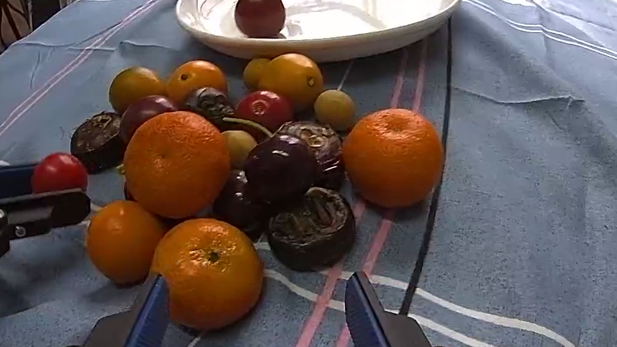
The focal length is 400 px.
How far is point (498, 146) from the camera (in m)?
0.19
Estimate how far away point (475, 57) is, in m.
0.25
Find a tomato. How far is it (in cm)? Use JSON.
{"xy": [59, 172], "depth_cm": 17.7}
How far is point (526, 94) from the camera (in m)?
0.21
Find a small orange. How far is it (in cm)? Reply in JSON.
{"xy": [205, 273], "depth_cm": 13.6}
